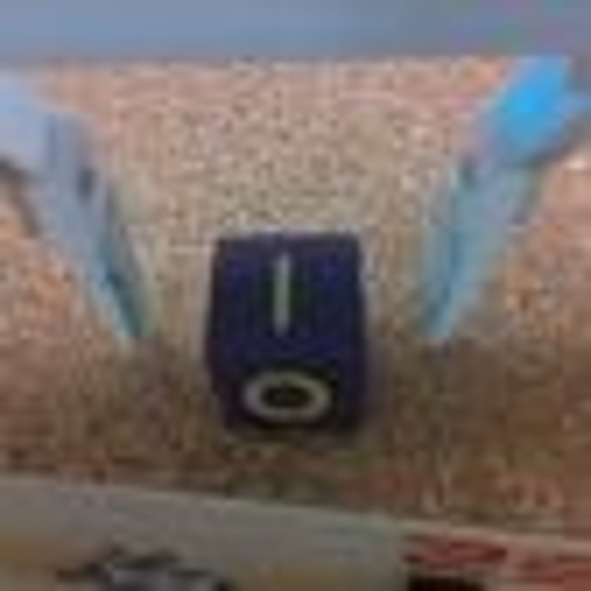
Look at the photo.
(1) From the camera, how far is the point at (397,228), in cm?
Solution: Depth: 22 cm.
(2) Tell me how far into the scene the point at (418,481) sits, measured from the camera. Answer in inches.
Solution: 7 in, roughly.
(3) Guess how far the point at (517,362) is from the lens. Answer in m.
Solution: About 0.19 m from the camera.
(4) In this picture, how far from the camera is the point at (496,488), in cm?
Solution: It's 18 cm away.
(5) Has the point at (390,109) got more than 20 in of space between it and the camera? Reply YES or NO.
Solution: NO
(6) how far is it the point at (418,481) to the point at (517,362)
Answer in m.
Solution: My estimate is 0.04 m.
